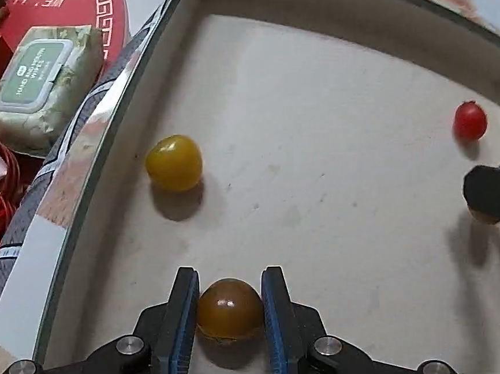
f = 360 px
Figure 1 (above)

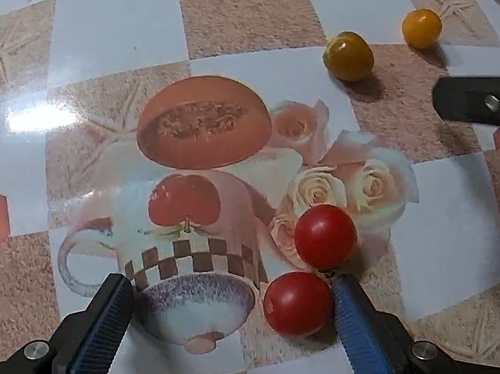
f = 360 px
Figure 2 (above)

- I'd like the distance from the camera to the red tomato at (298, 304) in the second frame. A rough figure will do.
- 11 centimeters
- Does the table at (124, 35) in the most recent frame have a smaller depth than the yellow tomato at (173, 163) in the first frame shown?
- no
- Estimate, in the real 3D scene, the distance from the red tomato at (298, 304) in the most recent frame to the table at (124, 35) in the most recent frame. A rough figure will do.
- 14 centimeters
